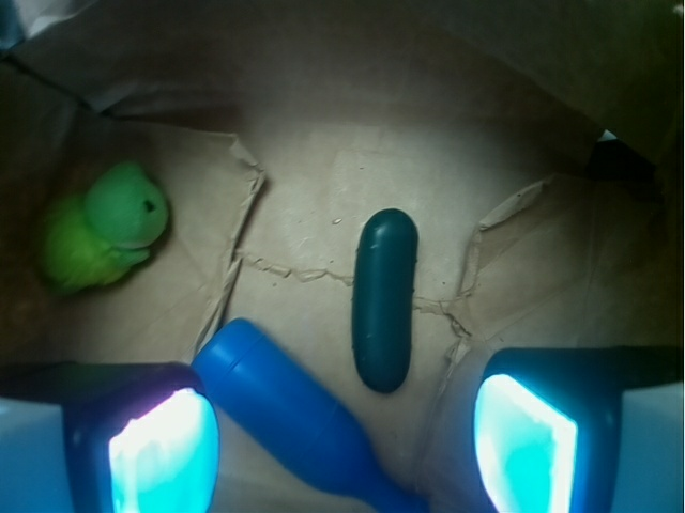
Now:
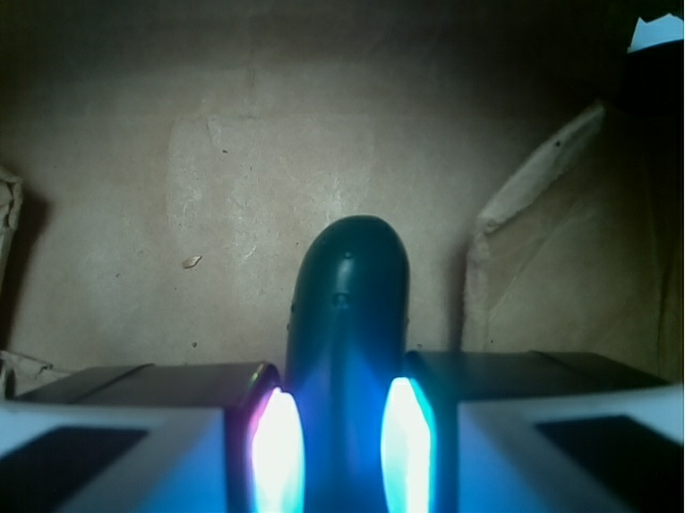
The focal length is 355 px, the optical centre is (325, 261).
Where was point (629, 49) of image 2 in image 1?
[599, 139]
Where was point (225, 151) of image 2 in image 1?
[361, 168]
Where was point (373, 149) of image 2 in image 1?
[438, 178]
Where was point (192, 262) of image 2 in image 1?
[336, 221]
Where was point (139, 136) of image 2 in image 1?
[320, 154]
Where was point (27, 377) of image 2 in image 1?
[249, 263]
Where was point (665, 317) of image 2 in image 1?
[587, 296]
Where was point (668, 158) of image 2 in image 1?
[609, 206]
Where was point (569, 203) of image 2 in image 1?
[539, 223]
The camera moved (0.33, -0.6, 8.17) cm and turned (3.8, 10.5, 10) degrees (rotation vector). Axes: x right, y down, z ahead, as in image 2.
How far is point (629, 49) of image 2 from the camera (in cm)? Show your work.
In image 1: (599, 139)
Lens distortion: too large to triangulate
Depth: about 7.3 cm
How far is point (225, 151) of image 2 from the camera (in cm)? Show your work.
In image 1: (361, 168)
Lens distortion: small
Without the rotation = (361, 168) rotated by (-3.8, -10.5, -10) degrees = (282, 193)
Parallax in x = 282 - 225 = 57 px
Pixels from centre = 282 - 325 = -43 px
Depth = (focal length * move right - pixels from centre * move ahead) / parallax = (355 * 0.33 - (-43) * 8.17) / 57 = (117.15 - (-351.31)) / 57 = 468.46 / 57 = 8.2 cm
